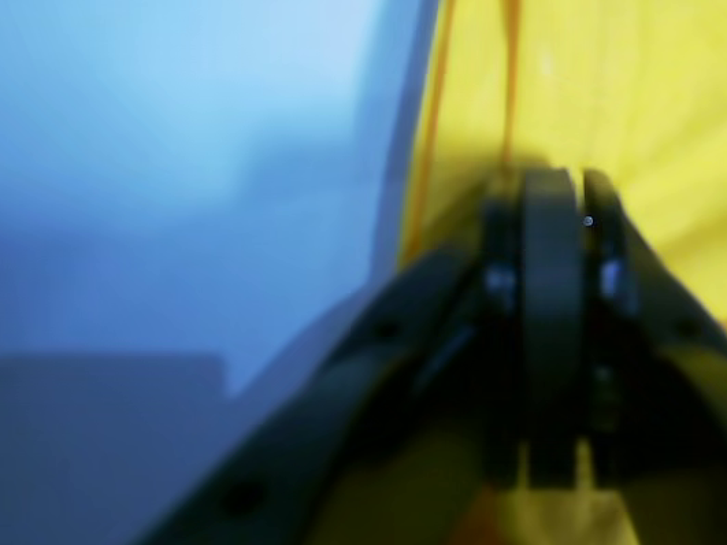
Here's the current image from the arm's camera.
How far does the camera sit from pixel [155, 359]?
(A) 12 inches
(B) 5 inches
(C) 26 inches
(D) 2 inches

(B)

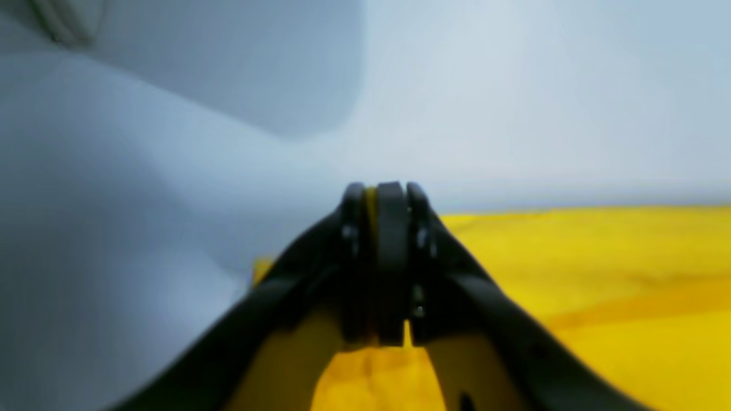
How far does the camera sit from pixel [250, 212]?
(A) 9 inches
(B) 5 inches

(A)

